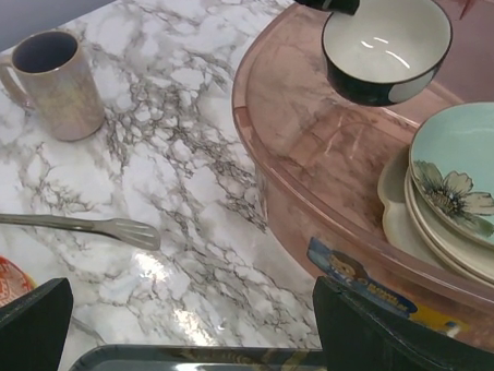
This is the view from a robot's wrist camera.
Q: Picture the camera frozen in place: which way must the mint-green plate at (x=482, y=157) move to reach the horizontal centre of the image?
A: Left
Q: With a forward move of 4.5 inches, do the fingertips end up beyond where they'd be level with the mint-green plate at (x=482, y=157)?
A: No
